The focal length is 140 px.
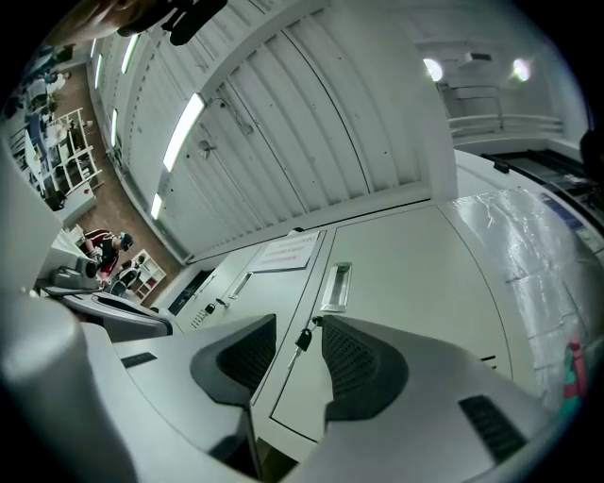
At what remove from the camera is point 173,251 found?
3544 mm

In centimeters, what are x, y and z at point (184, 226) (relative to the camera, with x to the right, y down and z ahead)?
(-285.1, -47.2, 299.3)

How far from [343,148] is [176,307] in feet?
13.769

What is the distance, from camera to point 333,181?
134.0 cm

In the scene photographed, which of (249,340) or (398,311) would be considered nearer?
(249,340)

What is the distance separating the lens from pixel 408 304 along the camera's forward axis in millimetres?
151

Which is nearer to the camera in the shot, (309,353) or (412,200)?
(309,353)

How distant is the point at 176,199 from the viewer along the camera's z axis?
2429 mm

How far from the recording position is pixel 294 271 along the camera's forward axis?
33.1cm

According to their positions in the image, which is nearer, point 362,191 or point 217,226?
point 362,191

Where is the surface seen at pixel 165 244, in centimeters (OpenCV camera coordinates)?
(-403.8, -3.1, 340.1)

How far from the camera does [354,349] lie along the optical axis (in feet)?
0.209

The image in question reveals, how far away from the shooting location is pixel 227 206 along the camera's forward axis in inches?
80.82

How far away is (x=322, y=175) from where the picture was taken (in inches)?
52.92

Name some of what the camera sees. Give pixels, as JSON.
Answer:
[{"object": "key", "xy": [302, 341]}]

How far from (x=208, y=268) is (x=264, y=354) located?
398.0 cm

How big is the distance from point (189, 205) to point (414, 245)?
131.28 inches

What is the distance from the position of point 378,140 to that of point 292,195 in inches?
40.87
